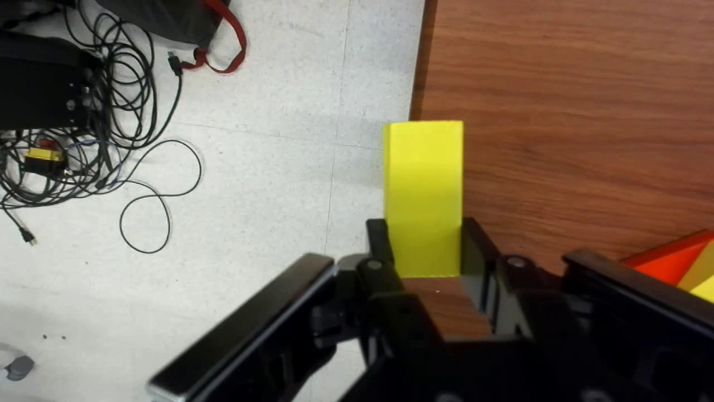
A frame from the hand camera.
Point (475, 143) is 0 cm above the table.
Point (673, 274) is 2 cm above the table.
